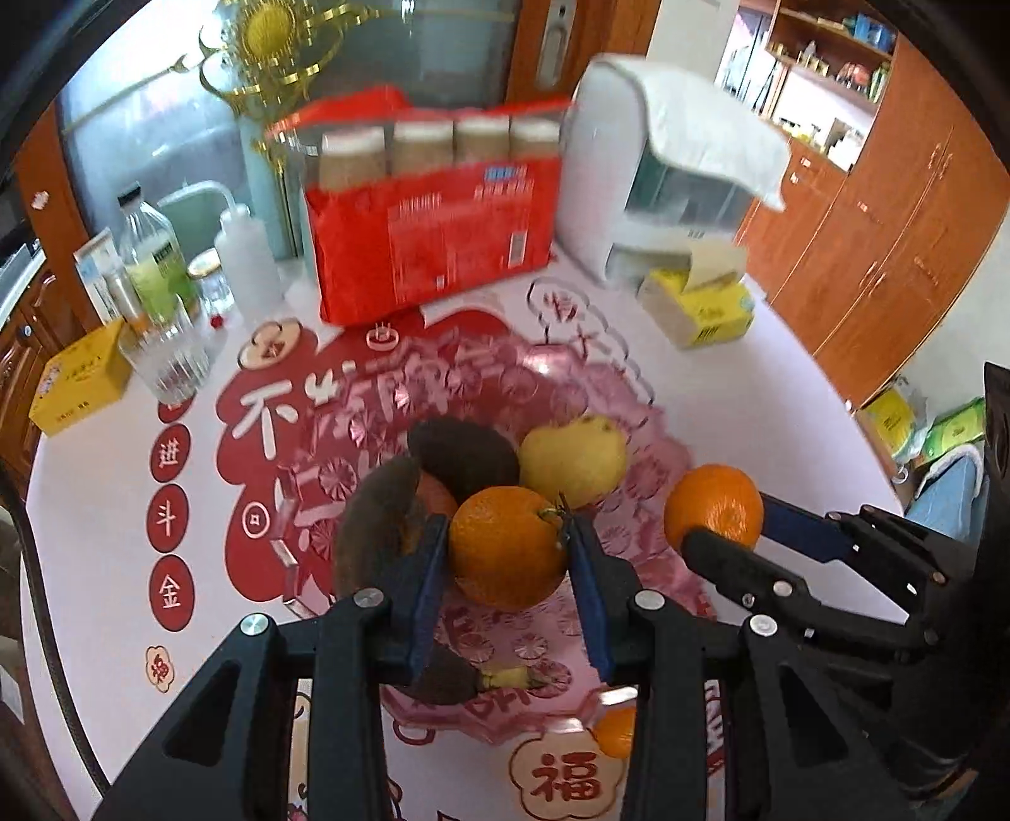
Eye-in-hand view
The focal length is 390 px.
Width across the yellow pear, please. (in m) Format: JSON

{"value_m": 0.072}

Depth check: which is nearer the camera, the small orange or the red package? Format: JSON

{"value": "small orange"}

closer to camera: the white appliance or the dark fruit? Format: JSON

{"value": "dark fruit"}

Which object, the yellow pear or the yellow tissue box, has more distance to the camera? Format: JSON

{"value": "yellow tissue box"}

